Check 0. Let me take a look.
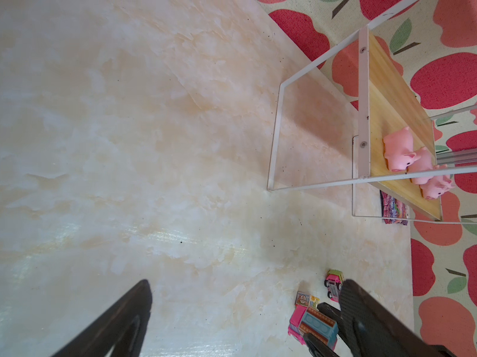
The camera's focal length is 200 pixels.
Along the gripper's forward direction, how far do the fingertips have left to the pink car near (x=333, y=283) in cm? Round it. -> 20
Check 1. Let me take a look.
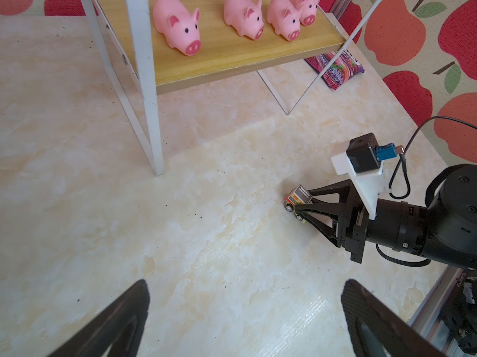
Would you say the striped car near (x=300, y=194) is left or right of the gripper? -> right
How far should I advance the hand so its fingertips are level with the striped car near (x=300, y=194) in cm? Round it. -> 21
